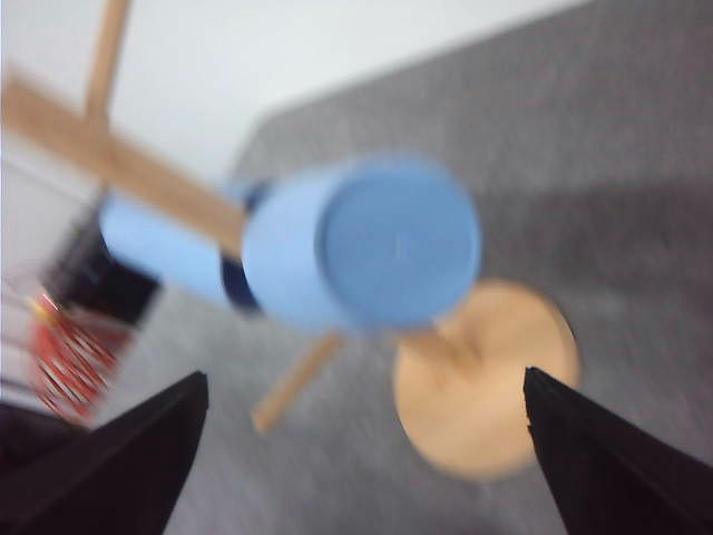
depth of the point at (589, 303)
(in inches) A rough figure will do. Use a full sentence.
In this image, the depth of the point at (589, 303) is roughly 14 in.
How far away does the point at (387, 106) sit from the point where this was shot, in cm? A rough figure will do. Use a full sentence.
The point at (387, 106) has a depth from the camera of 68 cm.
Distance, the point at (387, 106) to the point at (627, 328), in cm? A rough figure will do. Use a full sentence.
The segment joining the point at (387, 106) and the point at (627, 328) has a length of 46 cm.
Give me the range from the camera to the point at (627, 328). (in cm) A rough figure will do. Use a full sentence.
The depth of the point at (627, 328) is 33 cm.
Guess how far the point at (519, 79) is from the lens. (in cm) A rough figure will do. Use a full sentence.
The distance from the camera to the point at (519, 79) is 52 cm.
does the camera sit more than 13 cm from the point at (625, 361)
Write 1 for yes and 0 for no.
1
